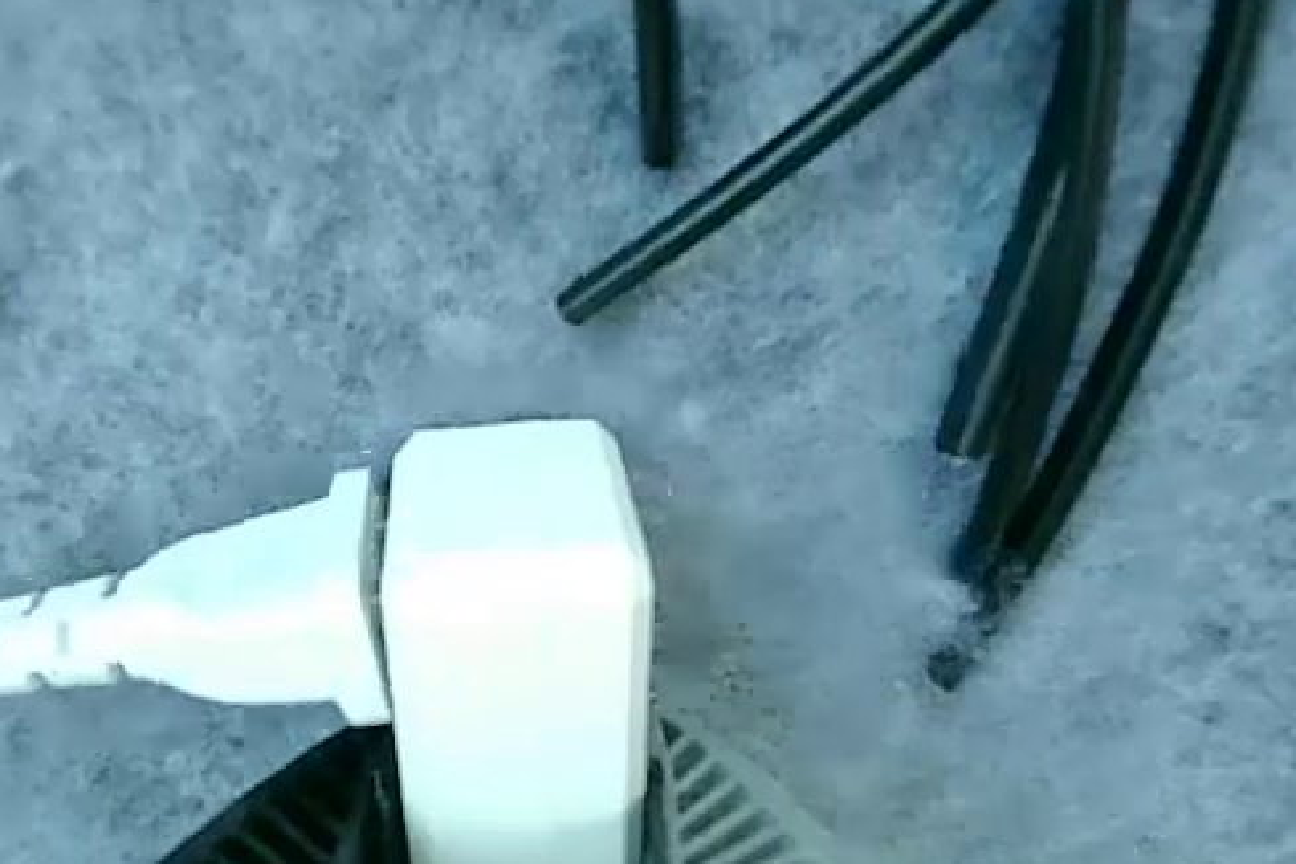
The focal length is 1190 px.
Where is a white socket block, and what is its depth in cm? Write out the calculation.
Location: (518, 565)
Opposite edges: (393, 706), (648, 706)
Apparent size = 648 - 393 = 255 px
True size ≈ 2.2 cm
Distance = focal length * true size / apparent size = 1190 * 2.2 / 255 = 10.3 cm
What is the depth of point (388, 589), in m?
0.099
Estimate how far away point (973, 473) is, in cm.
11.9
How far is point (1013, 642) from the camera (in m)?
0.128
